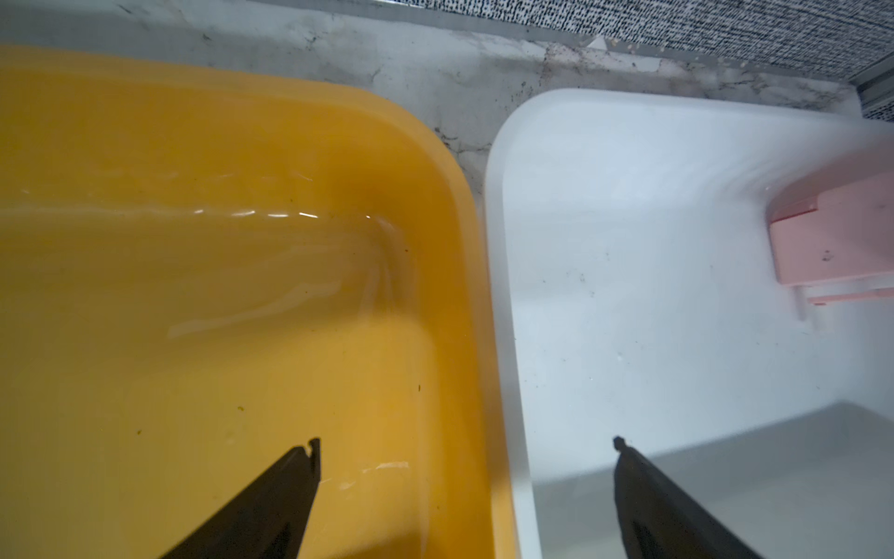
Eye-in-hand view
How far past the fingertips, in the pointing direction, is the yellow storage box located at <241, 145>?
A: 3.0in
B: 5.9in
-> A
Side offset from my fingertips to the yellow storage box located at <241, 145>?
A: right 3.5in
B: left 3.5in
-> B
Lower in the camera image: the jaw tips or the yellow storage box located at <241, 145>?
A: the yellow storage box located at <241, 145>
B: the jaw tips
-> B
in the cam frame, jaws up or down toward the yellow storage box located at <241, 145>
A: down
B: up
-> B
